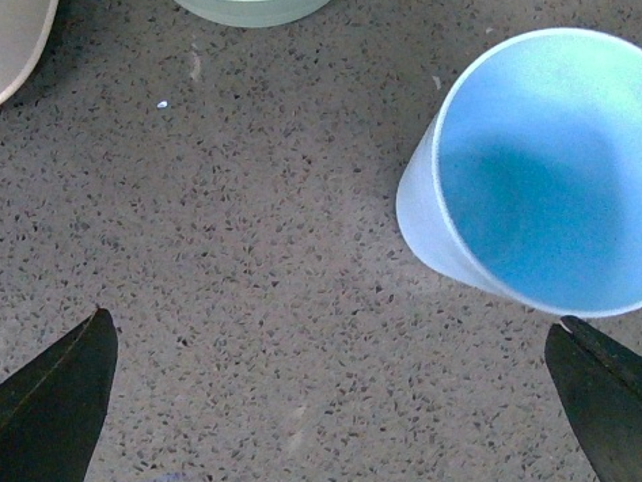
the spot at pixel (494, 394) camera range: 0.220m
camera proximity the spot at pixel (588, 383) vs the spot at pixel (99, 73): the spot at pixel (588, 383)
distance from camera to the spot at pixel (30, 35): 0.185m
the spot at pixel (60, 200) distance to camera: 0.208m
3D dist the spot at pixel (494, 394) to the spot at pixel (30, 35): 0.222m
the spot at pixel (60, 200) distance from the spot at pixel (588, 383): 0.191m
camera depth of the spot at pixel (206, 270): 0.212m
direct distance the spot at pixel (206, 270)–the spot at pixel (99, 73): 0.093m
